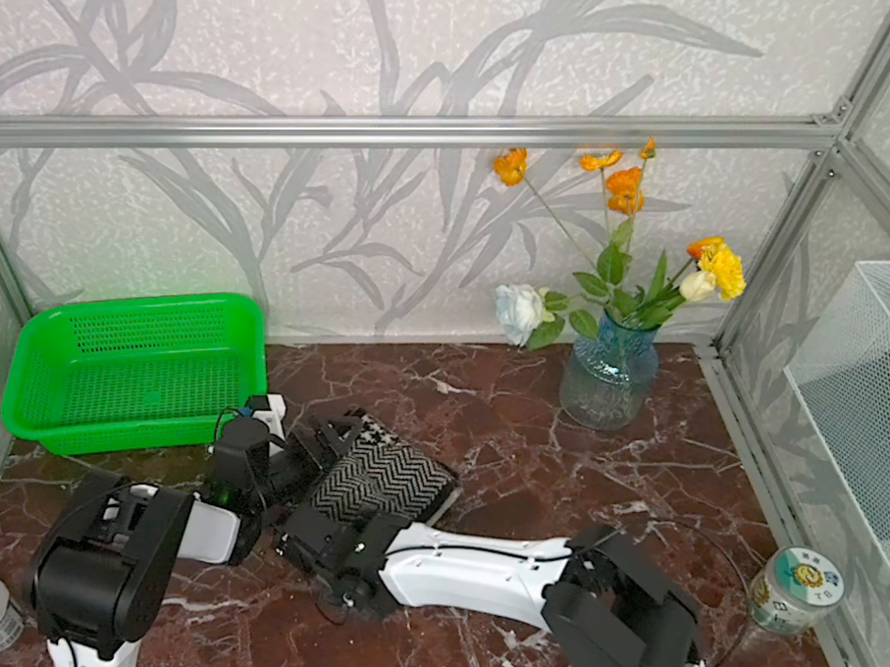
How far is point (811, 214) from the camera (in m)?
1.04
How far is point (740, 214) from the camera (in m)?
1.10
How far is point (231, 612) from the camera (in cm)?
92.9
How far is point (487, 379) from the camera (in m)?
1.19
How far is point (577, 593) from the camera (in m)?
0.52
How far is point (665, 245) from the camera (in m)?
1.14
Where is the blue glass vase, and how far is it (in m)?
(607, 376), 1.032 m
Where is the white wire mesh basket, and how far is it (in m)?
(881, 373), 0.943 m
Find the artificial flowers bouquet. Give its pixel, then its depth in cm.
(633, 285), 98.4 cm
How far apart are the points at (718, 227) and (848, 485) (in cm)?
47.6
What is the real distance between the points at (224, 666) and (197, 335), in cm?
54.5
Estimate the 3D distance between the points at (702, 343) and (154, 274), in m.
0.94
